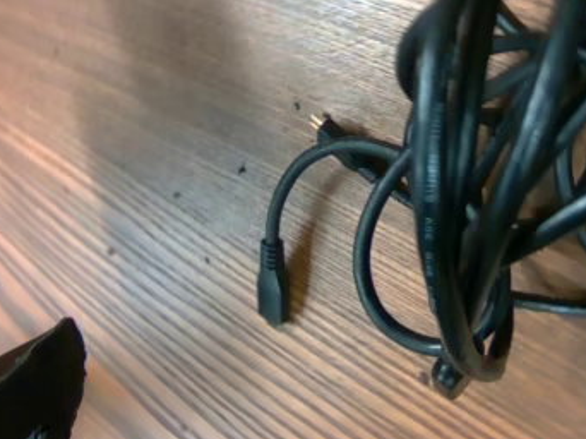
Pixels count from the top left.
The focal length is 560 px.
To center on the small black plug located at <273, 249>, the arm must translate left.
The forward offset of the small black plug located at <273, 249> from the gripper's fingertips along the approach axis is 5 in.
